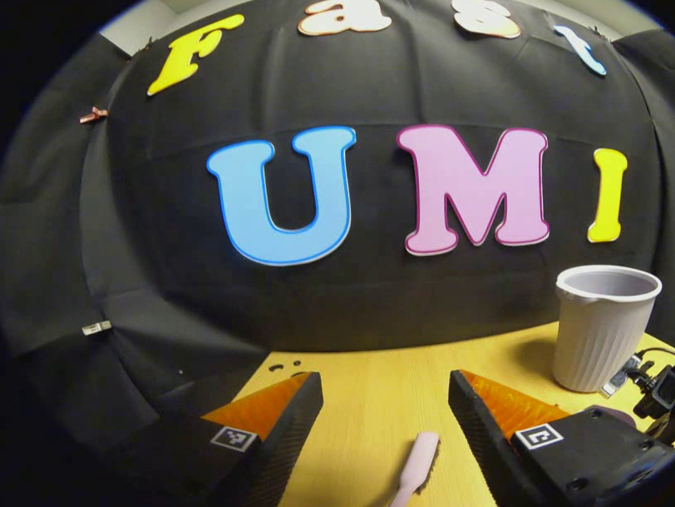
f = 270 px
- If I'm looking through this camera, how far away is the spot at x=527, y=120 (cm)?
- About 37.2 cm.
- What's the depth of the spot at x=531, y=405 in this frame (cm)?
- I'd say 6.9 cm.
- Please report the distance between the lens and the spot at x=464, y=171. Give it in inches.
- About 16.5 in from the camera.
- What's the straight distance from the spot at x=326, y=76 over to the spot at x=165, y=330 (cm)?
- Looks like 81.3 cm.
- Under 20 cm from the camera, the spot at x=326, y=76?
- No
